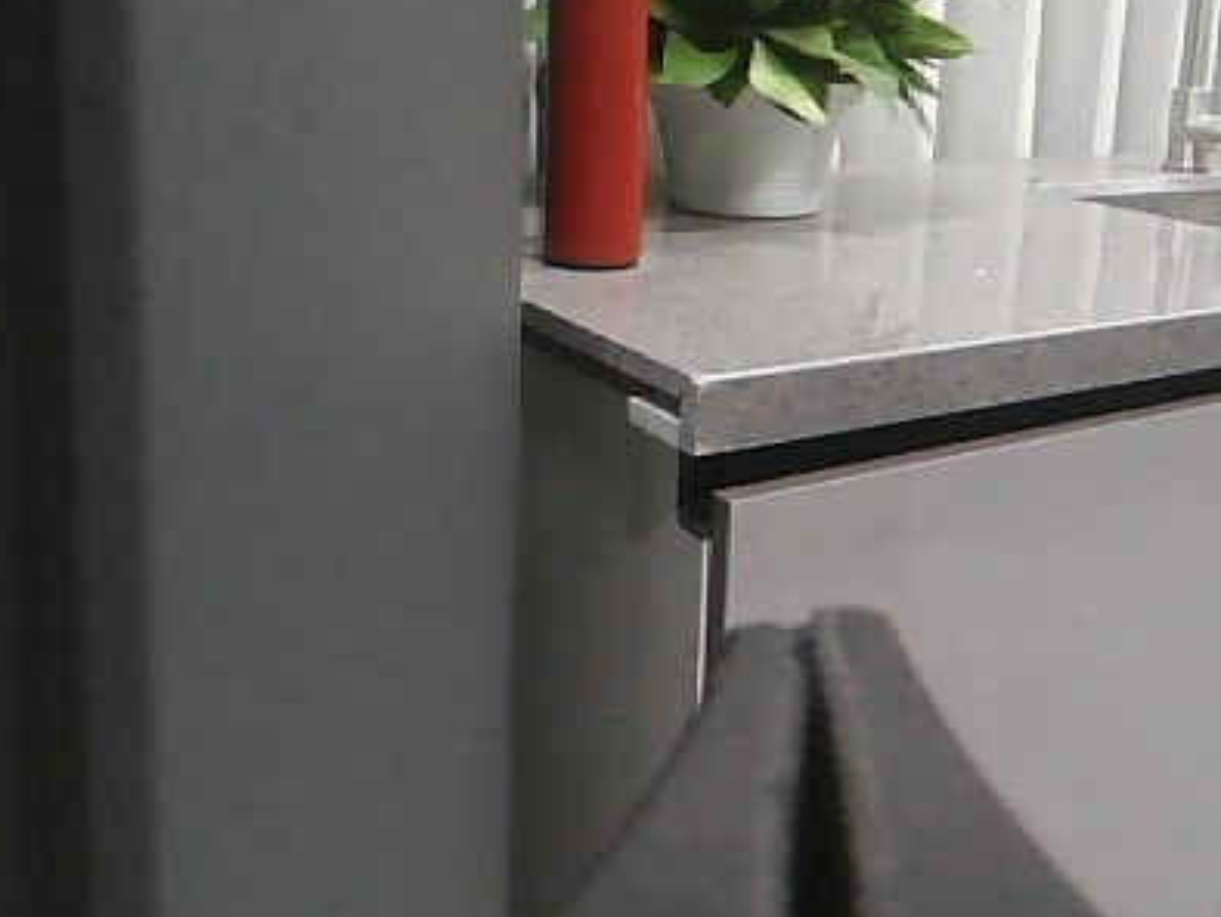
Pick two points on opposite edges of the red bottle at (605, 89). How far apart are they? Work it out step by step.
Real size ≈ 6.4 cm
Edge pixels: (550, 88), (646, 91)
Size in pixels = √((646 - 550)² + (91 - 88)²) = 96 px
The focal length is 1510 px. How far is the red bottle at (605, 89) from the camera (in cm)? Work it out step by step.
Depth = focal length · real size / size in pixels = 1510 · 6.4 / 96 = 100.7 cm
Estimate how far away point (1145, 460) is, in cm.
102.2
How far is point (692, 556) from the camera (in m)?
0.845
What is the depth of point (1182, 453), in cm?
104.6
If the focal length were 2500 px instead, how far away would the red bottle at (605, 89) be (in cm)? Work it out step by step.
Depth = focal length · real size / size in pixels = 2500 · 6.4 / 96 = 166.7 cm
